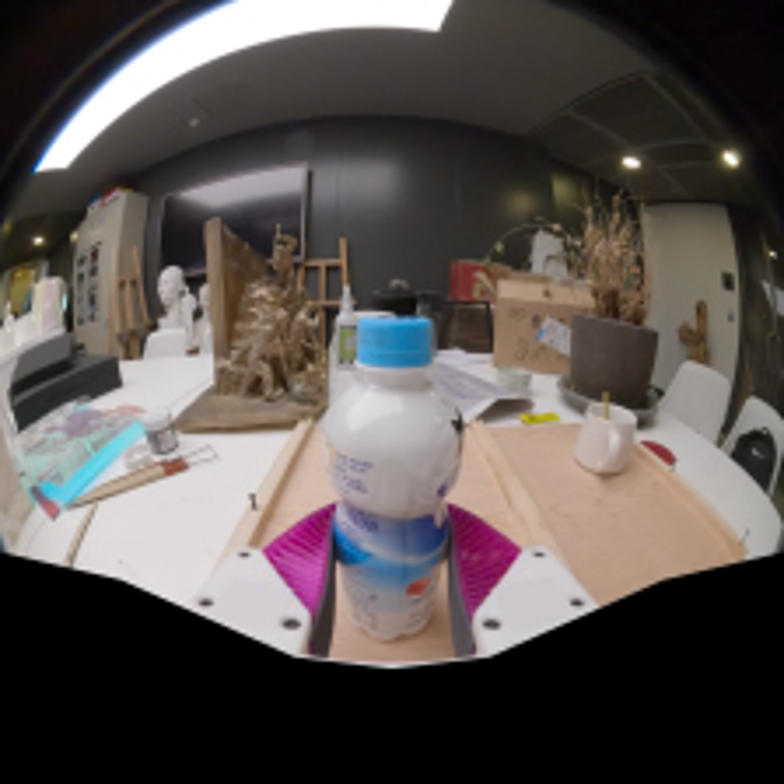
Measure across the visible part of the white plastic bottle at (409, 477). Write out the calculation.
Physical size ≈ 4.4 cm
Endpoints: (334, 477), (456, 477)
Size in pixels = 456 - 334 = 122 px
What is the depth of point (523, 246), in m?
2.384
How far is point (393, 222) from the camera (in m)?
2.266
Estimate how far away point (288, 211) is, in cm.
207.9
